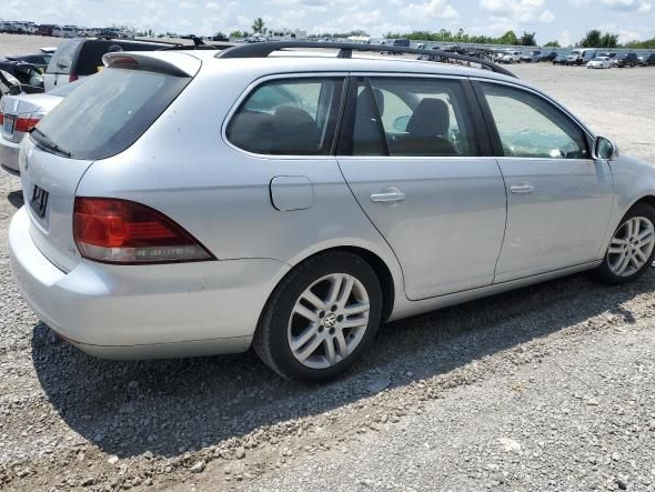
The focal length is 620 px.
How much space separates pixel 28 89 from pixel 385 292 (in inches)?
522

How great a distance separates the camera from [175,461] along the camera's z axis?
2783mm

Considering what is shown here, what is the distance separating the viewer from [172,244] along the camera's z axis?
2.75 m

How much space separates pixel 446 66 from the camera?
3.90 m

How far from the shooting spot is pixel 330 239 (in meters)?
3.11

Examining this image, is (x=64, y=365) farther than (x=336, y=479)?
Yes

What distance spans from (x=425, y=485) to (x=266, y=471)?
69 centimetres

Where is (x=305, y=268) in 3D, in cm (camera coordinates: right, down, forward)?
(-11, 11, 311)

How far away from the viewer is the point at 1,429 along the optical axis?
9.73ft

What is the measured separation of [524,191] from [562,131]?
29.0 inches

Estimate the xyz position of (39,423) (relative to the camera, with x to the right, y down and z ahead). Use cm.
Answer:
(-139, 86, 301)

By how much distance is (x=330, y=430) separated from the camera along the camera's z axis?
3036 mm

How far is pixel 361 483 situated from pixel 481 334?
1.69 meters

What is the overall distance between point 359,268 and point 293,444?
3.14 ft

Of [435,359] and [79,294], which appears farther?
[435,359]

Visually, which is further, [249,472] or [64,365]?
[64,365]

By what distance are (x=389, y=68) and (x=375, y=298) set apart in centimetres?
133

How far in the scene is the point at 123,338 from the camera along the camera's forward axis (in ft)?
9.21

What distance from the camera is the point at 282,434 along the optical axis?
9.82 feet

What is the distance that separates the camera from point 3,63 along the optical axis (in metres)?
16.3

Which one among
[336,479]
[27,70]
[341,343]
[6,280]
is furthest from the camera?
[27,70]

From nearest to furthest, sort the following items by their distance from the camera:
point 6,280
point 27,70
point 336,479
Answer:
point 336,479
point 6,280
point 27,70

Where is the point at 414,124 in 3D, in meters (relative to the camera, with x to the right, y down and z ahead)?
(0.52, -0.72, 3.65)
